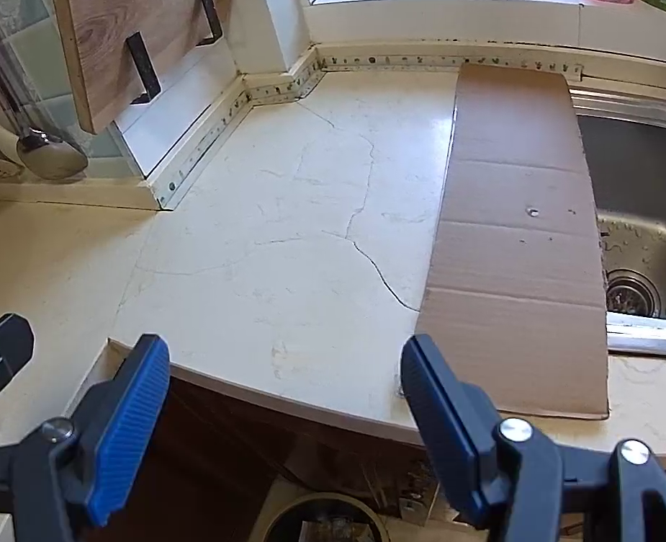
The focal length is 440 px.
<question>dist the flattened cardboard sheet at (518, 235) to the pale countertop at (284, 235)?</question>
<answer>23.2 centimeters</answer>
<question>For my depth test, please say which of the flattened cardboard sheet at (518, 235) and the pale countertop at (284, 235) is the farther object.</question>
<answer>the pale countertop</answer>
<question>Depth order question: does the spot at (363, 83) come after the spot at (368, 335) going away from the camera? Return a boolean.</question>
<answer>true</answer>
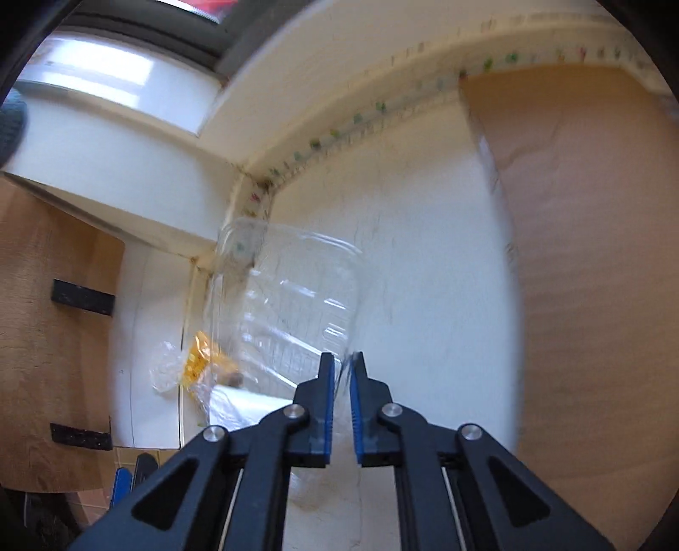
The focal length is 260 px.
<question>dist the spot at (170, 434) to the spot at (474, 127)?</question>
<answer>43.8 centimeters</answer>
<question>For my depth test, please say which of the spot at (133, 204) and the spot at (293, 460) is the farther object.</question>
<answer>the spot at (133, 204)</answer>
<question>Depth order question: does the spot at (509, 376) come after the spot at (170, 434) going away from the camera? Return a boolean.</question>
<answer>false</answer>
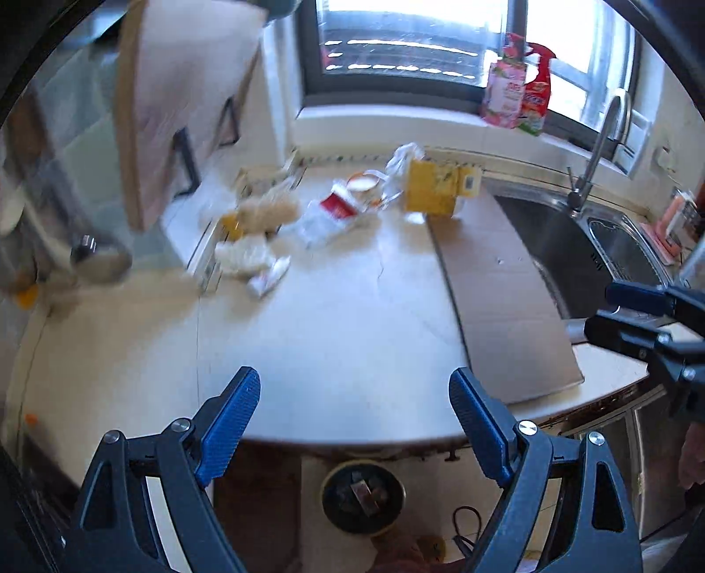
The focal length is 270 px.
<question>dist the white counter at (334, 334) to the round bin at (361, 496)?</question>
<answer>74.1 centimeters</answer>
<question>For my depth test, please say which of the flat cardboard sheet at (498, 290) and the round lid at (363, 180) is the farther object.</question>
<answer>the round lid</answer>
<question>Depth order question: does the yellow carton at (429, 191) come after the spot at (461, 377) going away from the camera? Return a boolean.</question>
<answer>true</answer>
